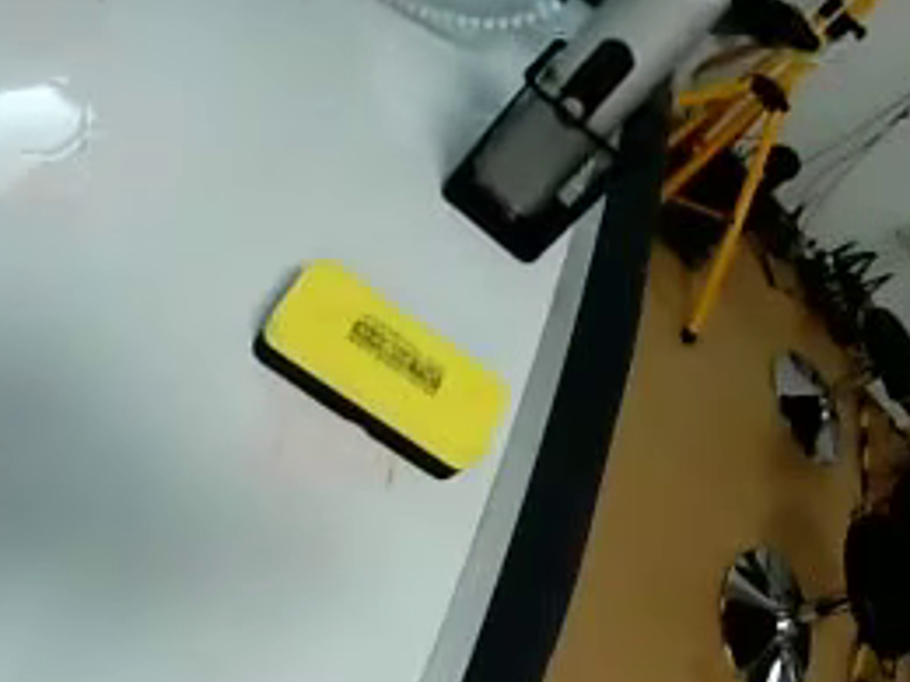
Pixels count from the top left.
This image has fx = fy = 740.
Q: Checking: how far is the yellow eraser from my camera right now? A rough figure will do. Tell me briefly.
A: It's about 32 cm away.
Q: What is the real-world size of the yellow eraser at its longest? A rough figure will do. Tell me briefly.
A: Somewhere around 11 cm.
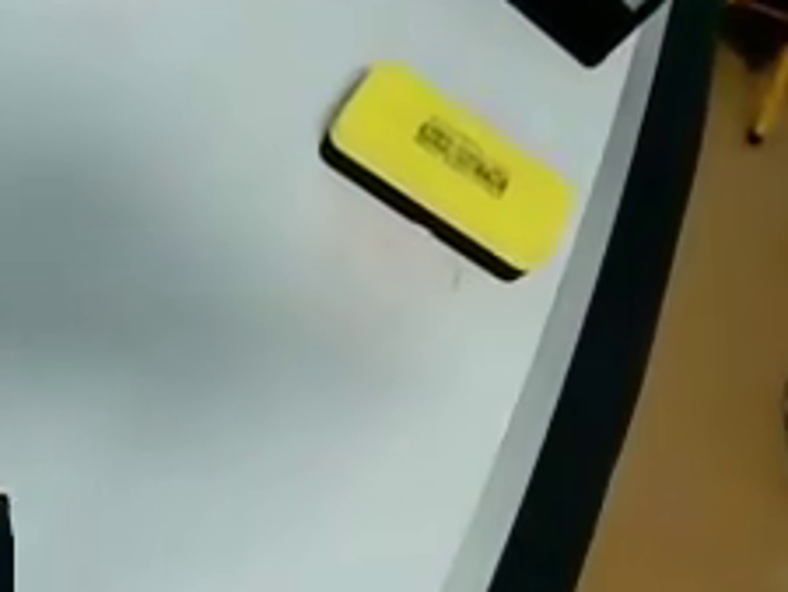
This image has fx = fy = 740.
Q: Checking: how far is the yellow eraser near [422, 152] from my camera right now? A rough figure will do. Tell me briefly.
A: It's about 32 cm away.
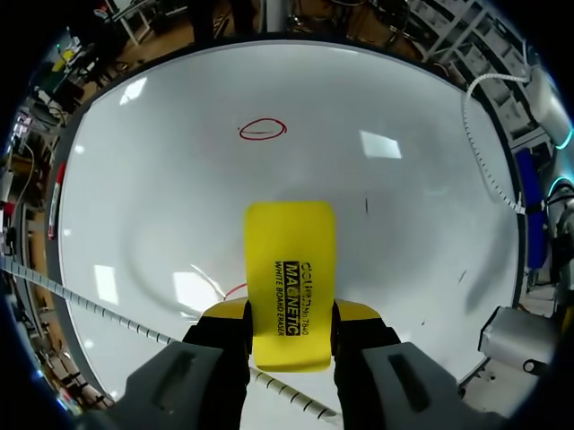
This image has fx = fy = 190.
Q: Checking: how far is the thin red stroke near [244, 134] from my camera right now? A rough figure will do. Tell me briefly.
A: It's about 15 cm away.
